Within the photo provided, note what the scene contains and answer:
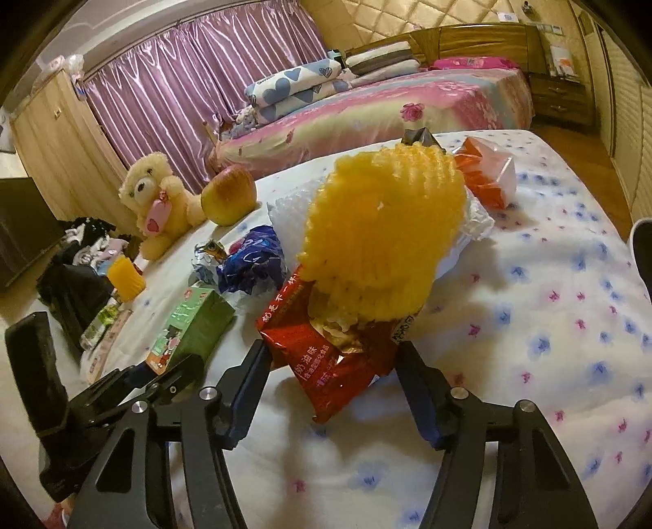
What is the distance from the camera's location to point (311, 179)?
0.358m

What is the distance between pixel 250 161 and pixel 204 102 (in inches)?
56.32

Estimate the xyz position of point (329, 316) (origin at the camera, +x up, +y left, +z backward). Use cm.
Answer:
(-1.6, 0.1, -11.2)

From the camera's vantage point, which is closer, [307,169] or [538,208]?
[538,208]

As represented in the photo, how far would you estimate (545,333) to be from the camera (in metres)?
0.097

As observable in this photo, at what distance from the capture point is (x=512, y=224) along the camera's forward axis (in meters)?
0.153

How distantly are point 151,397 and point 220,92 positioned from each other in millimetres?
2766

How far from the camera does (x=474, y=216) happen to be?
0.413 feet

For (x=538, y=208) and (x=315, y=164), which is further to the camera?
(x=315, y=164)

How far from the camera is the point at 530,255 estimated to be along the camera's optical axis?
13.1 cm

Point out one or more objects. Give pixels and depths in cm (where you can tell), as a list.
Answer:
- red snack wrapper (326, 358): 10.4 cm
- yellow foam fruit net (379, 236)
- carton (192, 326): 17.9 cm

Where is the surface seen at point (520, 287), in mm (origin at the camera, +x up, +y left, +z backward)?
(-4, -114, -122)

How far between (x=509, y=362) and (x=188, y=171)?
2639 millimetres

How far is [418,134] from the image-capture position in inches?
9.08

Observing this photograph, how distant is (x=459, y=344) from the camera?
4.70 inches

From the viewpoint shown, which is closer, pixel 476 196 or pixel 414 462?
pixel 414 462

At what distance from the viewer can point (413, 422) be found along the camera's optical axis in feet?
0.338

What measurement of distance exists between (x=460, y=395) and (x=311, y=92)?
1.906 meters
